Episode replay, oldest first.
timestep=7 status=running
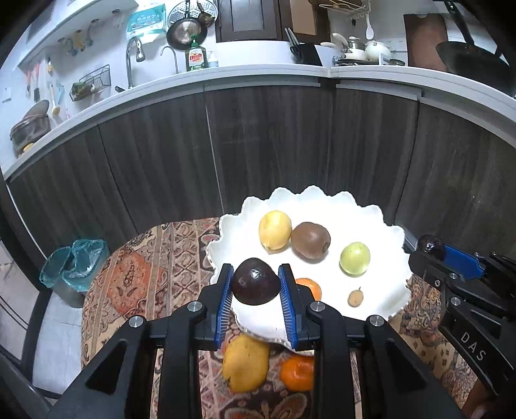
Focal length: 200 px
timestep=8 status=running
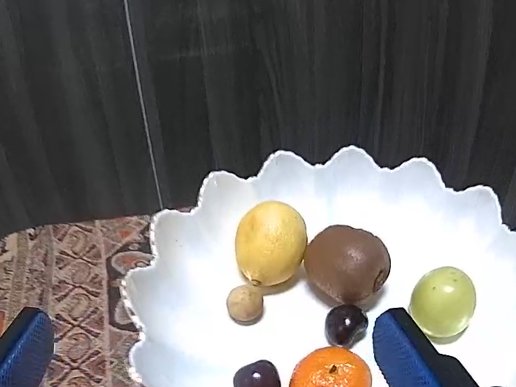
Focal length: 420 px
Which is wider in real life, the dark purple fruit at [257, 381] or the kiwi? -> the kiwi
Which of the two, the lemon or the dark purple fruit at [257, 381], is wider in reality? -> the lemon
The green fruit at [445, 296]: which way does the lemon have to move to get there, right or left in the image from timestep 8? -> right
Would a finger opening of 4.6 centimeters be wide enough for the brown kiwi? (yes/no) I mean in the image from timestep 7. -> no
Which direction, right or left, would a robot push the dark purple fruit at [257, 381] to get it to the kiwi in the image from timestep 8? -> right
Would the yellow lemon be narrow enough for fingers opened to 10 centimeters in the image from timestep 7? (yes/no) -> yes
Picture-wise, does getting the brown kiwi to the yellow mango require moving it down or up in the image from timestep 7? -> down
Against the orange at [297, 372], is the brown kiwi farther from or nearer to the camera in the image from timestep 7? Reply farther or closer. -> farther
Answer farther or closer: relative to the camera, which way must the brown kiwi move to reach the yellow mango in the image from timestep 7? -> closer
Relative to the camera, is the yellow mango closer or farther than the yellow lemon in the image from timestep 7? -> closer
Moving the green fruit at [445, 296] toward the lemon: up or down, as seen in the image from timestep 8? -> up
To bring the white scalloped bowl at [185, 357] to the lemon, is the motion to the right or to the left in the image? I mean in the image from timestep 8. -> right
